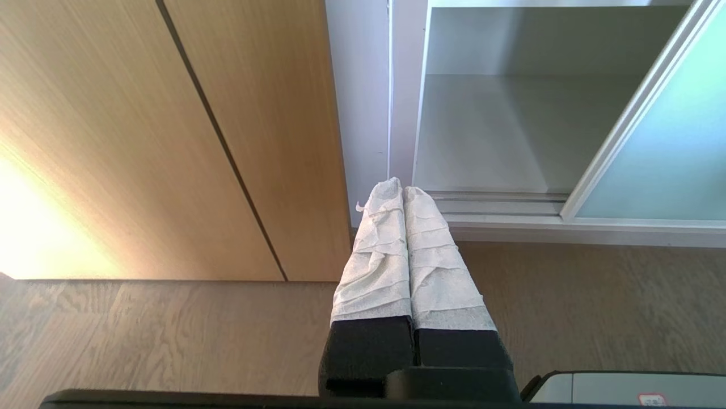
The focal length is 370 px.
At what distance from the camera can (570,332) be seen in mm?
781

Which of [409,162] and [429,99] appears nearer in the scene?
[409,162]

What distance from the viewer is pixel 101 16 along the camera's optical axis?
384 millimetres

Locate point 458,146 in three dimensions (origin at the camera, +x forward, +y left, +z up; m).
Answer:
(1.018, -0.263, 0.174)

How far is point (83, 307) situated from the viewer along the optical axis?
2.866 ft

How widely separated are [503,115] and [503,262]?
1.513 ft

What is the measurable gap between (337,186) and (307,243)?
0.188 m

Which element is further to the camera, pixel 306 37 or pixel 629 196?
pixel 629 196

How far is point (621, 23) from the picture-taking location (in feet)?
3.443

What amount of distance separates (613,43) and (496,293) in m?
0.865

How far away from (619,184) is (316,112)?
662mm

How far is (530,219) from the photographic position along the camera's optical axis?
0.876 m

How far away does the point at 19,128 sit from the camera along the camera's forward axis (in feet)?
1.675

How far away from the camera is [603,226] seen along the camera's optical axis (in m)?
0.861

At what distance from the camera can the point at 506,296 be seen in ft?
2.740

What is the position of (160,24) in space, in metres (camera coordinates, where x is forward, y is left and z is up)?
(0.388, 0.215, 0.196)

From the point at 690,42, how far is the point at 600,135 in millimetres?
524

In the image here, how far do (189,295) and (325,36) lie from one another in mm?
719

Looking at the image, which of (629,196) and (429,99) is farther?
(429,99)

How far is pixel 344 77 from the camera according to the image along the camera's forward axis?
1.816 ft

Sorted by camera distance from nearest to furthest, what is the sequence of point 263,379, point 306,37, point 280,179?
point 306,37 → point 280,179 → point 263,379

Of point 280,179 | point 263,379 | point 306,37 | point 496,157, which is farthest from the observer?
point 496,157

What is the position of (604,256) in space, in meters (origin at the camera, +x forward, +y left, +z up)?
(0.884, -0.583, -0.114)
